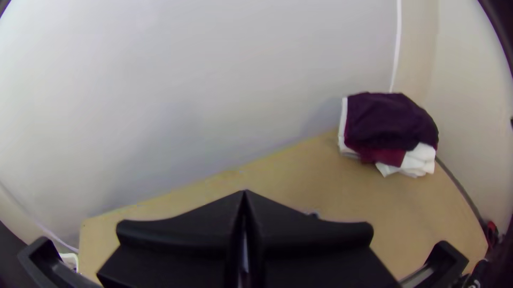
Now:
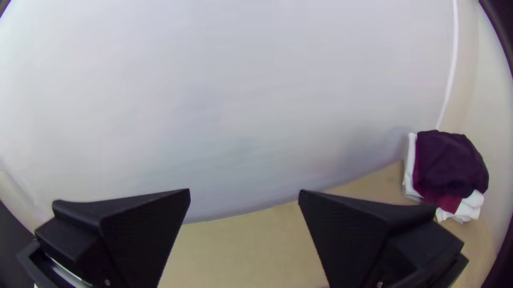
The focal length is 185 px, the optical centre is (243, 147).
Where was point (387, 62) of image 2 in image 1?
[307, 39]
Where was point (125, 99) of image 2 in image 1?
[96, 102]
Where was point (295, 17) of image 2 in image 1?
[208, 22]
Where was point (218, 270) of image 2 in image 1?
hidden
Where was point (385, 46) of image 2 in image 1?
[302, 26]
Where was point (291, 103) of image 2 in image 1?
[217, 87]
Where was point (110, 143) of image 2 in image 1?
[88, 138]
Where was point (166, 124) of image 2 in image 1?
[126, 116]
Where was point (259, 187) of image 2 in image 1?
[208, 160]
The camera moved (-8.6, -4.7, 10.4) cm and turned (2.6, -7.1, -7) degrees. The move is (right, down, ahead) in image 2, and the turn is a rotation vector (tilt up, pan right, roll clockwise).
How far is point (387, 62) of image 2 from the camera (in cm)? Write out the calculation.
Match in image 1: (307, 39)
Lens distortion: too large to triangulate
Estimated depth ≈ 30.9 cm
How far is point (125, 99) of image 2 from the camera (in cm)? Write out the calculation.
Match in image 1: (96, 102)
Lens distortion: too large to triangulate
Estimated depth ≈ 27.5 cm
